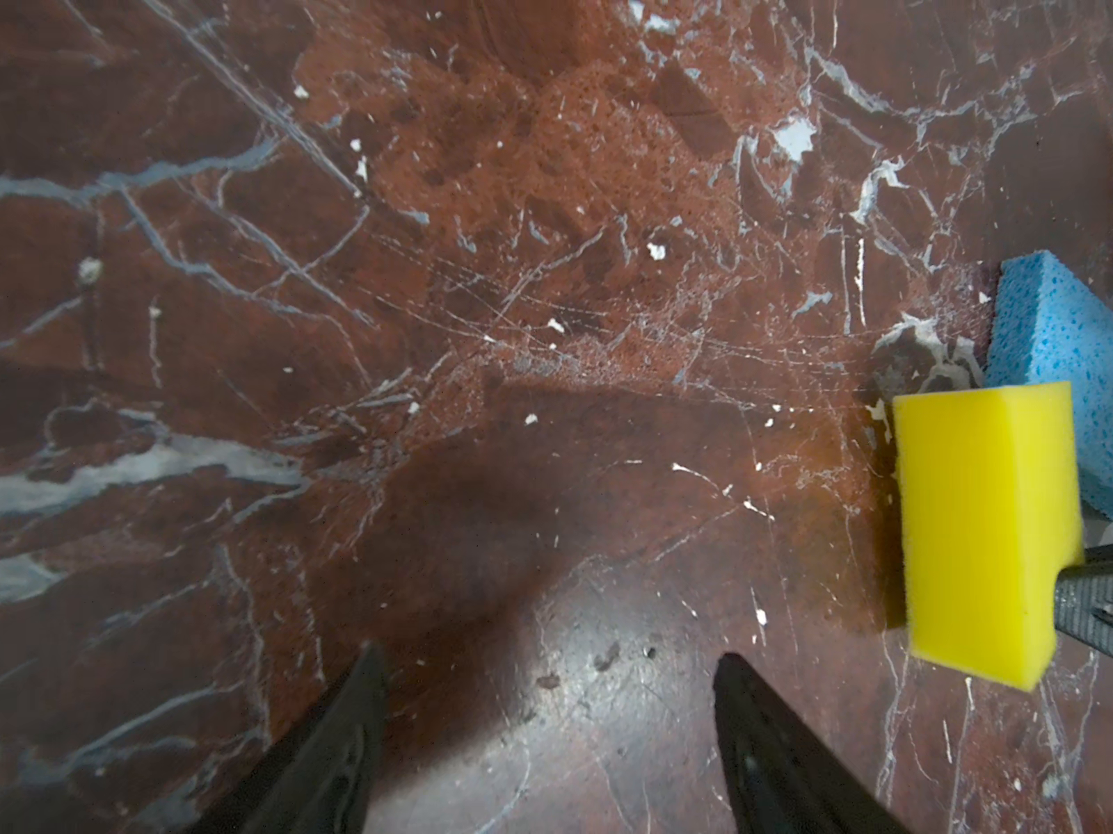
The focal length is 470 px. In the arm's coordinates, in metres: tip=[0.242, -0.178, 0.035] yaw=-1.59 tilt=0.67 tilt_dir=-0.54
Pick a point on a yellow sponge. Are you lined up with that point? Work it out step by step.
Yellow sponge: pixel (989, 484)
Where the gripper would land, going straight down: (502, 638)
Gap right in the picture ≈ 0.150 m
Gap up in the picture ≈ 0.035 m
Picture right, in the arm's axes = (cos(yaw), sin(yaw)) = (cos(-1.59), sin(-1.59)) = (-0.019, -1.000)
Picture up, in the arm's axes = (-sin(yaw), cos(yaw)) = (1.000, -0.019)
Move = gap right × picture right + gap up × picture up = 0.150 × (-0.019, -1.000) + 0.035 × (1.000, -0.019) = (0.032, -0.151) m
New position = tip + move = (0.242, -0.178) + (0.032, -0.151) = (0.274, -0.329) m
Length of the move = √(0.032² + (-0.151)²) = 0.154 m
Lined up (within 0.02 m)? 0.154 ≥ 0.02, so no
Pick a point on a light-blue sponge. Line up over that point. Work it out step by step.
Light-blue sponge: pixel (1059, 337)
Where the gripper would land, going straight down: (502, 638)
Gap right in the picture ≈ 0.238 m
Gap up in the picture ≈ 0.092 m
Picture right, in the arm's axes = (cos(yaw), sin(yaw)) = (cos(-1.59), sin(-1.59)) = (-0.019, -1.000)
Picture up, in the arm's axes = (-sin(yaw), cos(yaw)) = (1.000, -0.019)
Move = gap right × picture right + gap up × picture up = 0.238 × (-0.019, -1.000) + 0.092 × (1.000, -0.019) = (0.087, -0.240) m
New position = tip + move = (0.242, -0.178) + (0.087, -0.240) = (0.329, -0.418) m
Length of the move = √(0.087² + (-0.240)²) = 0.255 m
Lined up already (within 0.02 m)? 0.255 ≥ 0.02, so no
